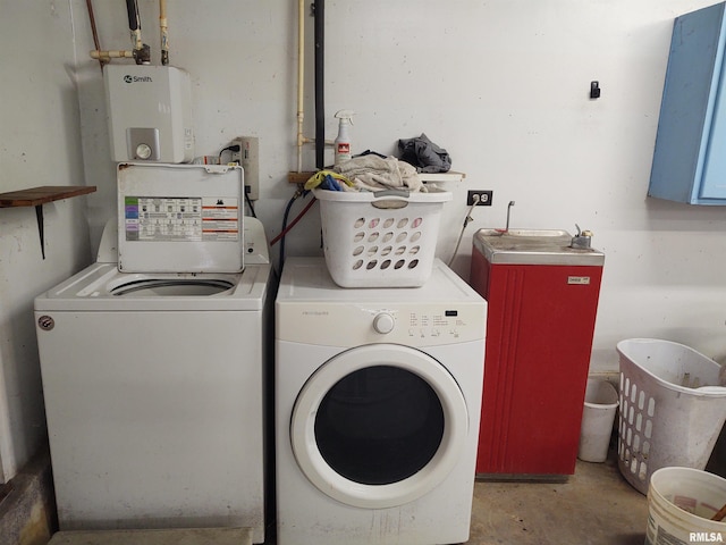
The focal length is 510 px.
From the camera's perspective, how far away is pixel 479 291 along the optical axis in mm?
2012

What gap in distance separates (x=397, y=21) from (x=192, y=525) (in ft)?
6.44

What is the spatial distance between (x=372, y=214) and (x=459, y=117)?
77cm

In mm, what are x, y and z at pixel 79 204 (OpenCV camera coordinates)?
(-1119, -267, 2010)

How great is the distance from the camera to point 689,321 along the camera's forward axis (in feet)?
7.78

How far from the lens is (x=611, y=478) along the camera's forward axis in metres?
2.14

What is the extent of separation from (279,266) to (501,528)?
4.39ft

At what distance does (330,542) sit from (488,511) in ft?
2.08

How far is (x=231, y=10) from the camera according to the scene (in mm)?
1952

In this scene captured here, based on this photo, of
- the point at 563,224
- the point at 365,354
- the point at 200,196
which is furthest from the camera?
the point at 563,224

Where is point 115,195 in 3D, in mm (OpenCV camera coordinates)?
(-1016, -314, 2084)

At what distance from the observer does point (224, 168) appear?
6.07 ft

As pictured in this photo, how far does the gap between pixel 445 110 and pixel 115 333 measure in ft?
4.87

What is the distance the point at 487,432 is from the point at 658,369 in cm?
87

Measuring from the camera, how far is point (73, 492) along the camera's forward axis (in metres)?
1.59

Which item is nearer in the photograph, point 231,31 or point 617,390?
point 231,31

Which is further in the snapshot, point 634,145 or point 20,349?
point 634,145

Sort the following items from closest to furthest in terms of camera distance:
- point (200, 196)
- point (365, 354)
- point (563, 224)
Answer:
point (365, 354)
point (200, 196)
point (563, 224)

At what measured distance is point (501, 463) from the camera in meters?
2.05

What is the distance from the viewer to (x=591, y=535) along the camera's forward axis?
1826 mm

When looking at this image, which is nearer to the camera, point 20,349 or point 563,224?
point 20,349

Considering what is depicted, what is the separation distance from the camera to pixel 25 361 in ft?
5.34

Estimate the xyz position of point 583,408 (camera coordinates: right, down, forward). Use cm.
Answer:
(92, 57, 213)
